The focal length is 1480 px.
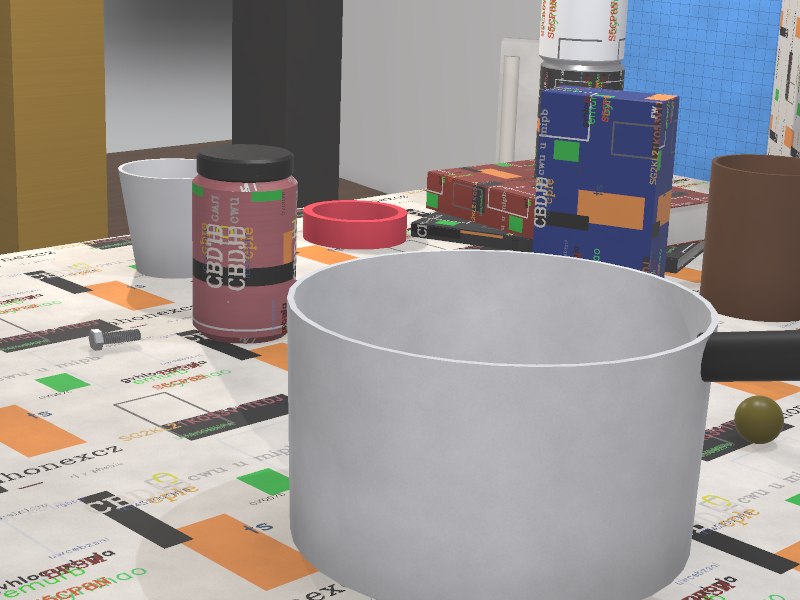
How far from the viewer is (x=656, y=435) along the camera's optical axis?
632 millimetres

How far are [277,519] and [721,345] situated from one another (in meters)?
0.232

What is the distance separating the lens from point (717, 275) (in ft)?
3.634

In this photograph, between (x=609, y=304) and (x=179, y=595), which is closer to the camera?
(x=179, y=595)

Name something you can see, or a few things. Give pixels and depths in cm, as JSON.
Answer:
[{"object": "box", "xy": [605, 176], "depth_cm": 103.9}]

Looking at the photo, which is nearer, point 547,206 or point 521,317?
point 521,317

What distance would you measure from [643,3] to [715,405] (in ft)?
2.774

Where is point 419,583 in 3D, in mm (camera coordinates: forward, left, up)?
(635, -8, -121)

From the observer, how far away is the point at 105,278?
1149mm

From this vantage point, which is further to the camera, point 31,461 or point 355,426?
point 31,461

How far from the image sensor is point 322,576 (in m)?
0.667

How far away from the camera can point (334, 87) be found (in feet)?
11.929

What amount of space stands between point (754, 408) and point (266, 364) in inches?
12.26

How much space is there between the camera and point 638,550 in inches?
25.39

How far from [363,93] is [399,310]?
4.854 meters

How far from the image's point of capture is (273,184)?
97.5 cm

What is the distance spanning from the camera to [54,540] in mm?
694

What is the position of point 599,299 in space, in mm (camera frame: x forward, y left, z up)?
(775, -104, 0)
